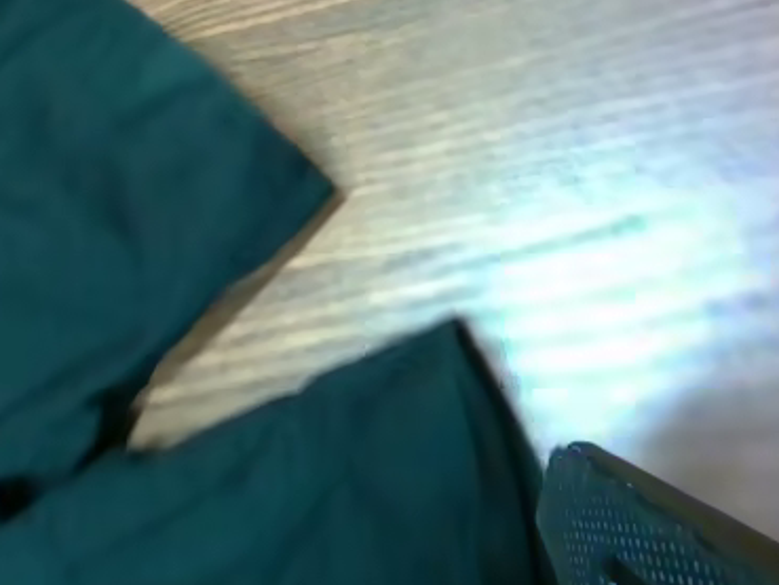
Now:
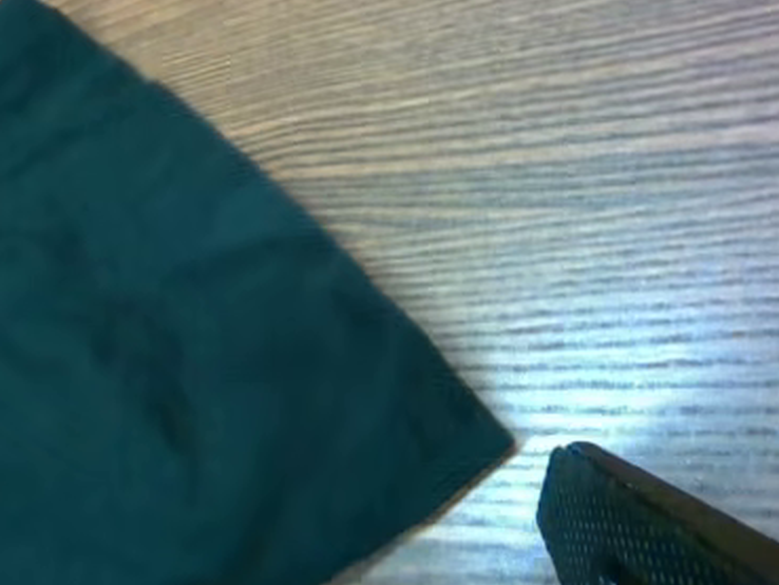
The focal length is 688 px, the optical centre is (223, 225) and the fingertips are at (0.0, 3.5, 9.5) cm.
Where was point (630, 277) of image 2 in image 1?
[417, 71]
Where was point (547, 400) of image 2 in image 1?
[365, 162]
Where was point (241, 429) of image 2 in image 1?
[166, 217]
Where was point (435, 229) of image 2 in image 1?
[293, 58]
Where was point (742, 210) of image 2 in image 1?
[485, 12]
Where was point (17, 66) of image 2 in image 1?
out of view
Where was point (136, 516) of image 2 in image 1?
[101, 289]
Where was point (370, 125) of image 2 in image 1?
out of view
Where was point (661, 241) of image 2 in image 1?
[437, 42]
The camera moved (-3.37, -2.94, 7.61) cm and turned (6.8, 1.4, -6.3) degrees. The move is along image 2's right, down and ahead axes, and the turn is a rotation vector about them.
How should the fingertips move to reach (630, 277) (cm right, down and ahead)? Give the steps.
Match in image 1: (417, 71)
Lens distortion: small
Corrected for the turn = (417, 71) rotated by (-6.8, -1.4, 6.3) degrees = (407, 176)
Parallax in x = 407 - 630 = -223 px
Pixels from centre = 407 - 223 = 184 px
Depth = (focal length * move right - pixels from centre * move ahead) / parallax = (688 * (-3.37) - 184 * 7.61) / (-223) = (-2318.56 - 1400.24) / (-223) = -3718.8 / (-223) = 16.7 cm
Right of the camera = (x - centre x) * depth / focal length = (630 - 223) * 16.7 / 688 = 9.9 cm
Down from the camera = (y - centre y) * depth / focal length = (277 - 225) * 16.7 / 688 = 1.3 cm
From the fingertips = (right, down, depth) - fingertips = (9.9, 1.3, 16.7) - (0.0, 3.5, 9.5) = (9.9, -2.2, 7.2) cm
Between the fingers? no
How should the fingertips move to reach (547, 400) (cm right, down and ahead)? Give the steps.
Match in image 1: (365, 162)
Lens distortion: small
Corrected for the turn = (365, 162) rotated by (-6.8, -1.4, 6.3) degrees = (349, 259)
Parallax in x = 349 - 547 = -198 px
Pixels from centre = 349 - 223 = 126 px
Depth = (focal length * move right - pixels from centre * move ahead) / parallax = (688 * (-3.37) - 126 * 7.61) / (-198) = (-2318.56 - 958.86) / (-198) = -3277.42 / (-198) = 16.6 cm
Right of the camera = (x - centre x) * depth / focal length = (547 - 223) * 16.6 / 688 = 7.8 cm
Down from the camera = (y - centre y) * depth / focal length = (400 - 225) * 16.6 / 688 = 4.2 cm
From the fingertips = (right, down, depth) - fingertips = (7.8, 4.2, 16.6) - (0.0, 3.5, 9.5) = (7.8, 0.7, 7.1) cm
Between the fingers? no
